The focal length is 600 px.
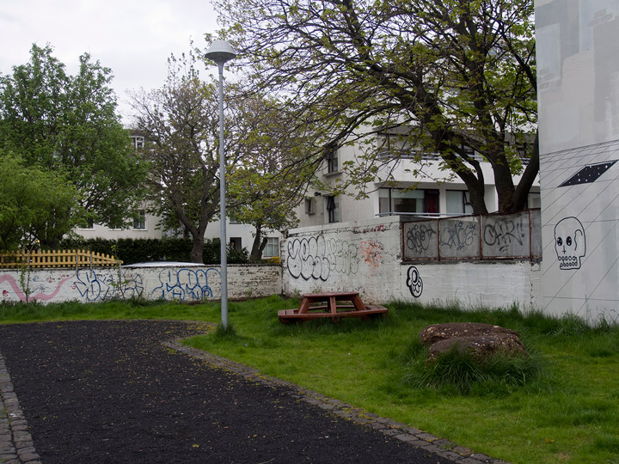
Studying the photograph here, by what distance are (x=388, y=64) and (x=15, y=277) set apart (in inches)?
506

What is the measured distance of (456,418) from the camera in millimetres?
5652

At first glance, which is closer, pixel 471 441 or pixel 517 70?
pixel 471 441

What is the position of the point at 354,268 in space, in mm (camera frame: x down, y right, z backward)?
(1046, 1293, -17109)

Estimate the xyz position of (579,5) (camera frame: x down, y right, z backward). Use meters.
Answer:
(-3.90, 4.64, -10.29)

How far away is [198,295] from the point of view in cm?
2045

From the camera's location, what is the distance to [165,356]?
9.88m

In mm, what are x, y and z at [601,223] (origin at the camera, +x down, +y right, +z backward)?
(-134, 4786, -9797)

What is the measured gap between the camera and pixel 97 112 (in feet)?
97.9

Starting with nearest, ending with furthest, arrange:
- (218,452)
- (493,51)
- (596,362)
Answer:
(218,452)
(596,362)
(493,51)

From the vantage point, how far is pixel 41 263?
60.9ft

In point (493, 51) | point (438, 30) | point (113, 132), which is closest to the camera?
point (438, 30)

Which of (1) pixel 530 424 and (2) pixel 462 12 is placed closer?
(1) pixel 530 424

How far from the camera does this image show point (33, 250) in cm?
1916

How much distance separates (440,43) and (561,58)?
132 inches

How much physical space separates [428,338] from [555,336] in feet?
9.78

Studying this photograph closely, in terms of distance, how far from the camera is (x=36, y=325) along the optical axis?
50.5 feet

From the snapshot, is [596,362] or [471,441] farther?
[596,362]

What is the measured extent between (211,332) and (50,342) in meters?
3.17

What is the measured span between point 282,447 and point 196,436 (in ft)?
2.82

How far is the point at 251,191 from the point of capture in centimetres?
1433

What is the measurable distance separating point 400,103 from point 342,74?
176 cm

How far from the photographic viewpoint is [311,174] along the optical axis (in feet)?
47.1
